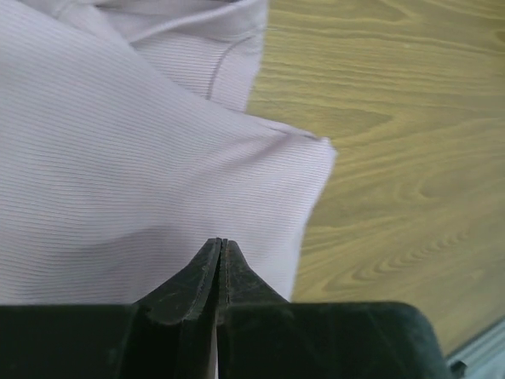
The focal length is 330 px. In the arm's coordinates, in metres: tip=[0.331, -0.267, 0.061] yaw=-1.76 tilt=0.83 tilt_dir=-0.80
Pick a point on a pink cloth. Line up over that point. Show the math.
Pink cloth: pixel (114, 152)
Spot straight below the gripper: (181, 222)
Error right in the image ≈ -0.033 m
Error up in the image ≈ 0.040 m
Image right, in the arm's axes = (cos(yaw), sin(yaw)) = (cos(-1.76), sin(-1.76)) = (-0.188, -0.982)
Image up, in the arm's axes = (-sin(yaw), cos(yaw)) = (0.982, -0.188)
Move = error right × image right + error up × image up = -0.033 × (-0.188, -0.982) + 0.040 × (0.982, -0.188) = (0.045, 0.025) m
Goal = tip + move = (0.331, -0.267) + (0.045, 0.025) = (0.376, -0.242) m
Distance to move = √(0.045² + 0.025²) = 0.051 m
Lined up before moving (within 0.02 m)? 0.051 ≥ 0.02, so no
